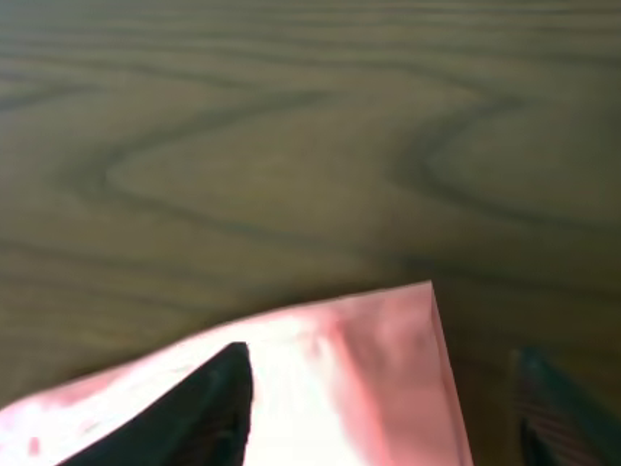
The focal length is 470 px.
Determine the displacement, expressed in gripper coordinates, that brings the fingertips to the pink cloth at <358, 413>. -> Left by 0.7 centimeters, down by 4.2 centimeters, forward by 3.0 centimeters
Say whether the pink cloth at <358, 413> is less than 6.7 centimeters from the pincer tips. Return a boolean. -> True
